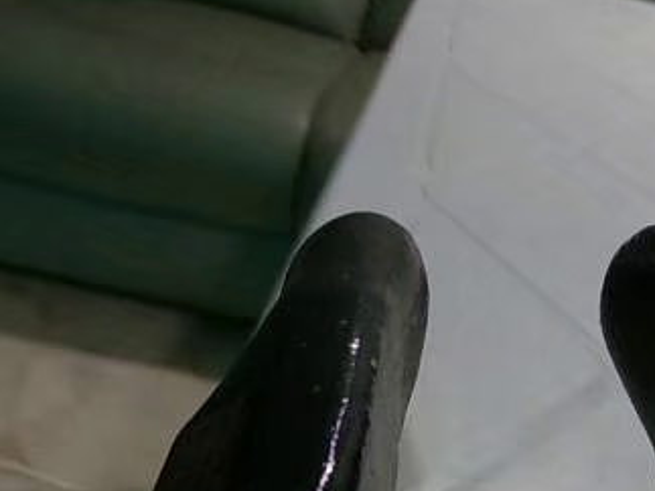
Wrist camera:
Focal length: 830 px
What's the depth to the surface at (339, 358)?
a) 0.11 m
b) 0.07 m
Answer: b) 0.07 m
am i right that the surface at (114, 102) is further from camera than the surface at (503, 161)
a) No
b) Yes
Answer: b) Yes
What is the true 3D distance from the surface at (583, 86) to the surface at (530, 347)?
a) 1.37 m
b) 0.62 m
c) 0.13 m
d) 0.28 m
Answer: d) 0.28 m
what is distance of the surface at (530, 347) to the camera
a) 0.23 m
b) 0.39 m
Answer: a) 0.23 m
